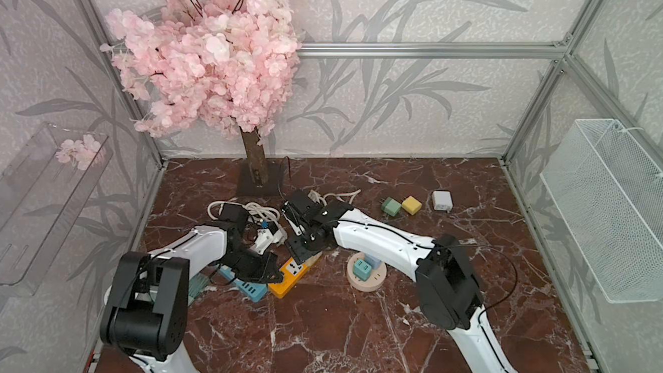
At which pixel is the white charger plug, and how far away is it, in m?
(441, 201), 1.093 m
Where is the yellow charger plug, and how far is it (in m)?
(410, 204), 1.093 m
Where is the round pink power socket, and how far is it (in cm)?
(363, 277), 90.6 cm
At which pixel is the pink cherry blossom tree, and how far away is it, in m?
(216, 46), 0.596 m
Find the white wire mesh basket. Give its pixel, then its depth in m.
(640, 247), 0.629 m
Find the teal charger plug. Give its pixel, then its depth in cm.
(361, 269), 89.3 cm
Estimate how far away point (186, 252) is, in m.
0.562
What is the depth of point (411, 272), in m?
0.577
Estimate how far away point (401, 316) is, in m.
0.893
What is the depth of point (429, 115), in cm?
115.8
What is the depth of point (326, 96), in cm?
110.1
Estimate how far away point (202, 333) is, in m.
0.864
